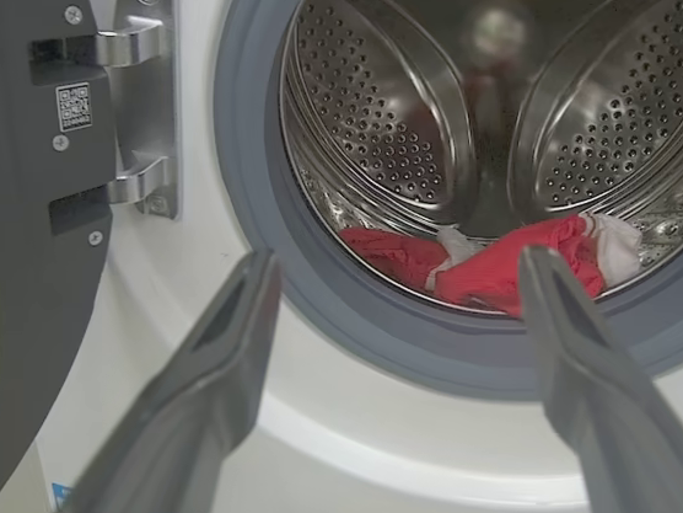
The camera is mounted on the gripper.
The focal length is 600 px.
Along the viewing direction, how far away is pixel column 25, row 231 in cm?
Answer:
29.4
Pixel column 125, row 212 is it farther from camera than pixel column 193, row 19? Write 1 for yes and 0 for no.
Answer:
1
Order pixel column 149, row 505 and pixel column 240, row 493 by distance to the camera: which is closest?
Answer:
pixel column 149, row 505
Is pixel column 489, row 78 more distant from the camera than 30cm? Write 1 for yes and 0 for no.
Answer:
1
So how far away from us is pixel column 571, row 83 in this picture in cm?
Answer:
65.8
